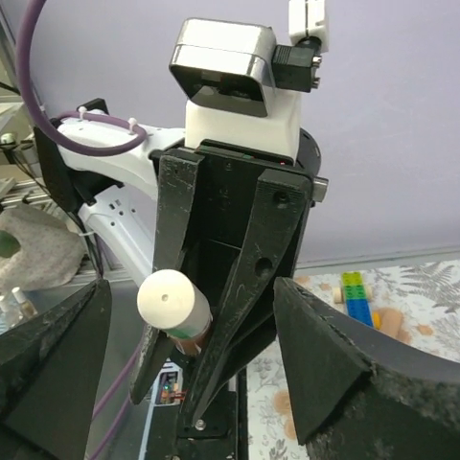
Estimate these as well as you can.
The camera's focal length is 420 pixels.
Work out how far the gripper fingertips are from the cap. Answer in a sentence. I'd put it at 0.013 m.
